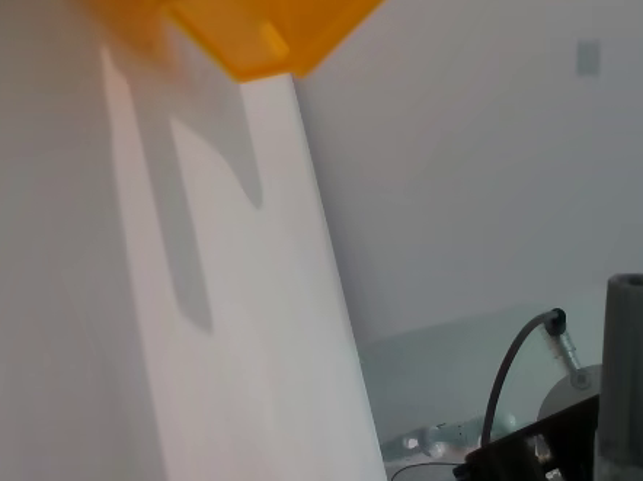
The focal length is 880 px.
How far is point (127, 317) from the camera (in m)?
0.326
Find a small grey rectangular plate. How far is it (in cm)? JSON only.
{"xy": [588, 57], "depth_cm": 79.0}
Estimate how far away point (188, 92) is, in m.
0.471
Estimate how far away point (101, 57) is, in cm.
36.3
